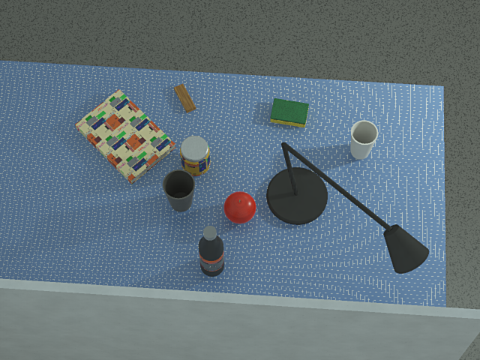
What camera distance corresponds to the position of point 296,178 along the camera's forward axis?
8.772ft

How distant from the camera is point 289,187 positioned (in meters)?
2.663

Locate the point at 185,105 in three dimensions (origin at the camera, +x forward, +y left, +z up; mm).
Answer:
(2762, 144, 197)

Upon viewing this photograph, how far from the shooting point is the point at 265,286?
257.5cm

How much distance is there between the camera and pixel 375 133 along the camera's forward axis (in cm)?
264.2

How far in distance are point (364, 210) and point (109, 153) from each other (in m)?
0.715

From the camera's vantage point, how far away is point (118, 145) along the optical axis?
8.878 feet

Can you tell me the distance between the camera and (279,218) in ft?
8.651

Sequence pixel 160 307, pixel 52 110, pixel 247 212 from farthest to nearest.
pixel 52 110, pixel 247 212, pixel 160 307

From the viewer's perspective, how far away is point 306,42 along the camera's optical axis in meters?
3.887

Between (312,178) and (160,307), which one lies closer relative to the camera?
(160,307)

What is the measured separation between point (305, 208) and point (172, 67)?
1363 millimetres

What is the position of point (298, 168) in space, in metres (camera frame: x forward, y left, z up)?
(2.685, -0.151, 0.030)

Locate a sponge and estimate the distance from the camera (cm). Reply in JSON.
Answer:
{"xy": [289, 112], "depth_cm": 274.2}

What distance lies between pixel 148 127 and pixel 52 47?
1.290 metres

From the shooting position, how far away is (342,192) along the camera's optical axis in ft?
7.861

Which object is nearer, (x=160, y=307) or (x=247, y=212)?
(x=160, y=307)

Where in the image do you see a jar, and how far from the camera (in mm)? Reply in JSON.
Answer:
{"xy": [195, 155], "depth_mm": 2612}

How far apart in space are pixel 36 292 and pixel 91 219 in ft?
1.695
